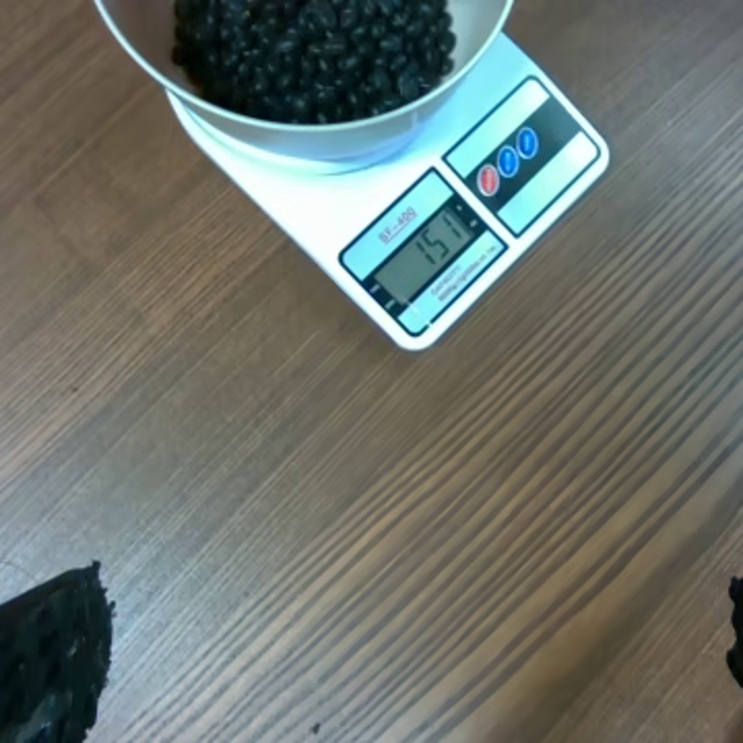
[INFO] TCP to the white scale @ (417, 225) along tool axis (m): 0.255
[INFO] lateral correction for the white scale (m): left by 0.009
